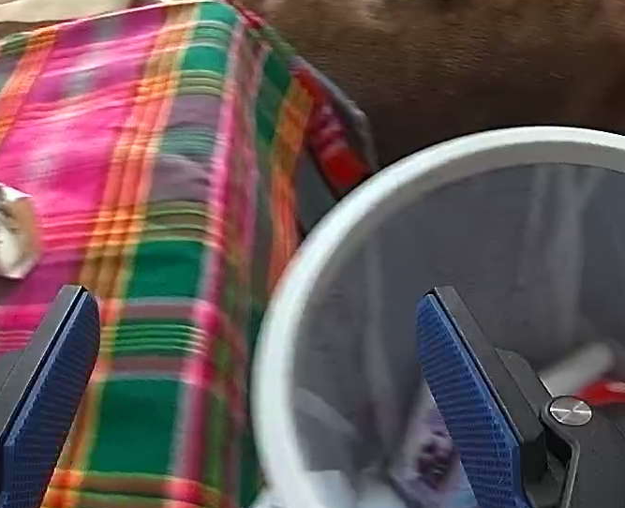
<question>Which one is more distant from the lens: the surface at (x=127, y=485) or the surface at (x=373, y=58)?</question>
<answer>the surface at (x=373, y=58)</answer>
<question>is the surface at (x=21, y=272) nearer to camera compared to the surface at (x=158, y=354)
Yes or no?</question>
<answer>no</answer>
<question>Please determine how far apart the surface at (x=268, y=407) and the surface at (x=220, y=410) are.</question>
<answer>2.8 cm</answer>
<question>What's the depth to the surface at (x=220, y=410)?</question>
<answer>22.2 cm</answer>
